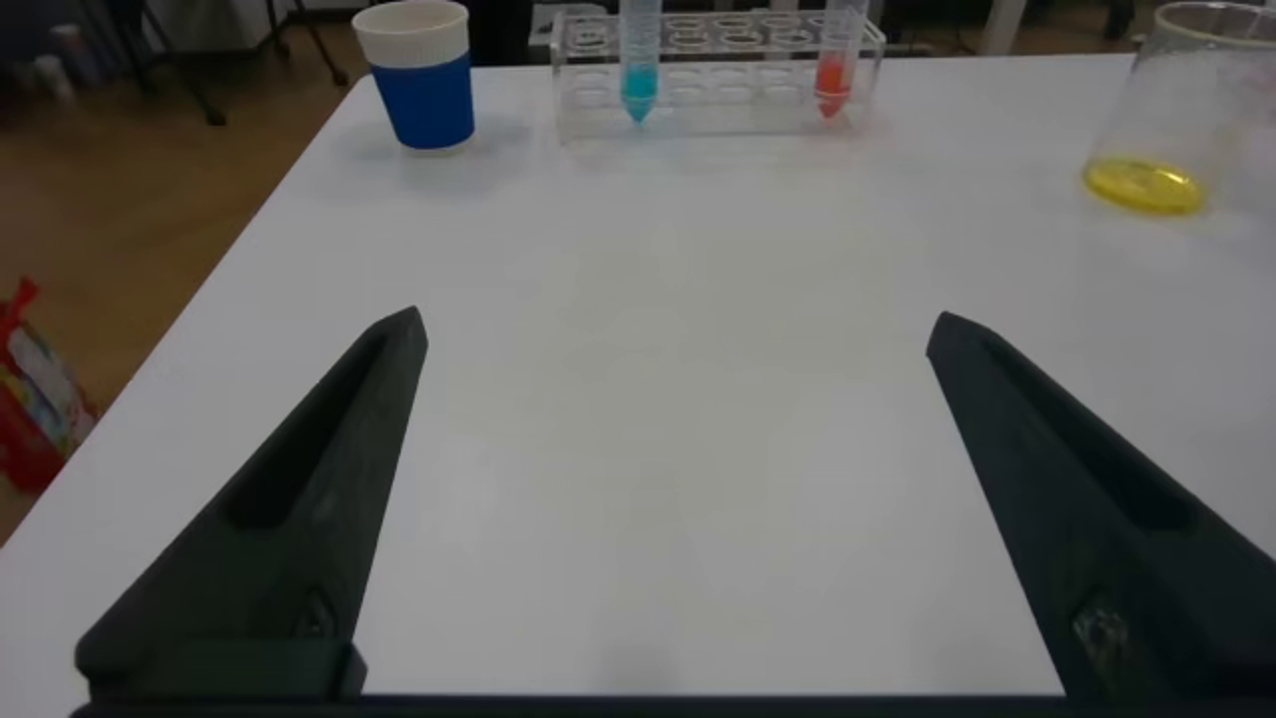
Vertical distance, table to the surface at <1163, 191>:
1.9 centimeters.
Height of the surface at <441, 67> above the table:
6.5 centimeters.
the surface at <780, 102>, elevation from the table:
1.6 centimeters.
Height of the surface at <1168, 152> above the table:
4.4 centimeters.
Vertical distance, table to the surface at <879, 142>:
0.0 centimeters.
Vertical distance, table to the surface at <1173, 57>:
9.3 centimeters.
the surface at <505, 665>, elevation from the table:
0.0 centimeters.
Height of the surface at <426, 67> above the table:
6.7 centimeters.
